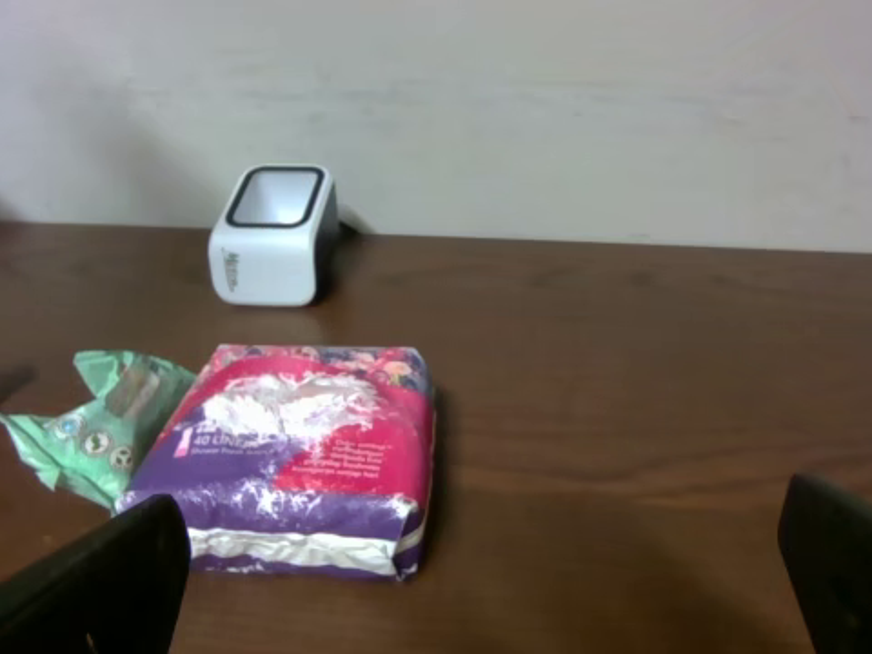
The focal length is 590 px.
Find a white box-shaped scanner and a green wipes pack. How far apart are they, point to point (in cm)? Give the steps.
White box-shaped scanner: pixel (277, 229), depth ≈ 47.0 cm
Green wipes pack: pixel (82, 447), depth ≈ 29.0 cm
Gap across the image ≈ 14.2 cm
Depth gap = 47.0 − 29.0 = 18.0 cm
Total distance = √(gap across the image² + depth gap²) = √(14.2² + 18.0²) = 22.9 cm
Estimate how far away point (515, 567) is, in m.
0.28
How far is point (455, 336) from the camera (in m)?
0.46
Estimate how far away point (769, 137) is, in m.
0.53
